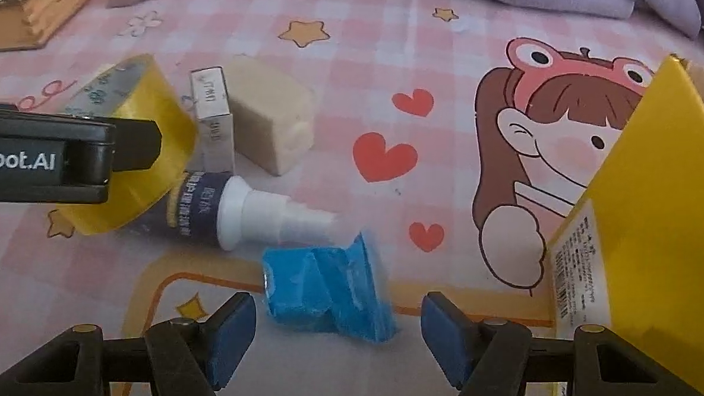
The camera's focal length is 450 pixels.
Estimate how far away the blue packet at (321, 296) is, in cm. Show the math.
Real size ≈ 4.8 cm
Edges: (266, 305), (384, 286)
Size in pixels = √((384 − 266)² + (305 − 286)²) = 120 px
Distance = focal length × real size / size in pixels = 450 × 4.8 / 120 = 18.0 cm
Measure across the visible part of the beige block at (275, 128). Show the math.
Real size ≈ 5.8 cm
Edges: (264, 62), (284, 174)
Size in pixels = √((284 − 264)² + (174 − 62)²) = 114 px
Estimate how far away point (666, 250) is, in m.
0.10
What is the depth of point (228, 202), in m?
0.18
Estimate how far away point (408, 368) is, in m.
0.17
